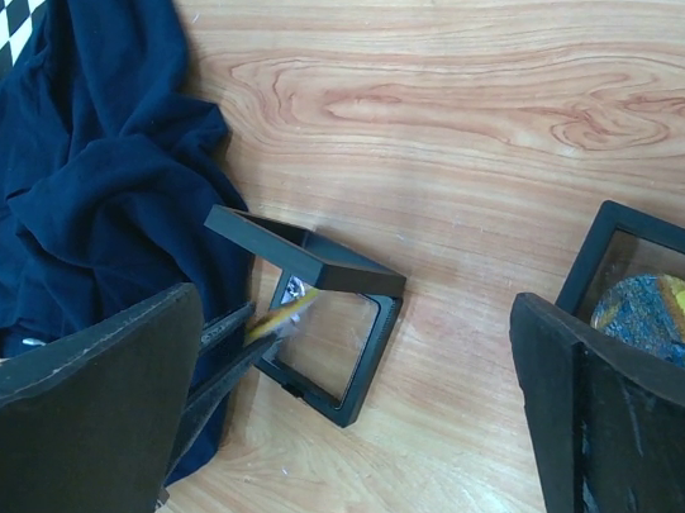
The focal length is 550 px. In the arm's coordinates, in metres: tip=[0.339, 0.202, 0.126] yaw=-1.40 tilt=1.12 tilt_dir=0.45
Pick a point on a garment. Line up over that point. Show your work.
Garment: pixel (87, 179)
Spot straight below the gripper: (487, 307)
Error right in the picture ≈ -0.172 m
Error up in the picture ≈ 0.063 m
Picture right, in the arm's axes = (cos(yaw), sin(yaw)) = (cos(-1.40), sin(-1.40)) = (0.170, -0.985)
Picture up, in the arm's axes = (-sin(yaw), cos(yaw)) = (0.985, 0.170)
Move = error right × picture right + error up × picture up = -0.172 × (0.170, -0.985) + 0.063 × (0.985, 0.170) = (0.033, 0.180) m
New position = tip + move = (0.339, 0.202) + (0.033, 0.180) = (0.372, 0.382) m
Length of the move = √(0.033² + 0.180²) = 0.183 m
Lined up already (within 0.02 m)? 0.183 ≥ 0.02, so no
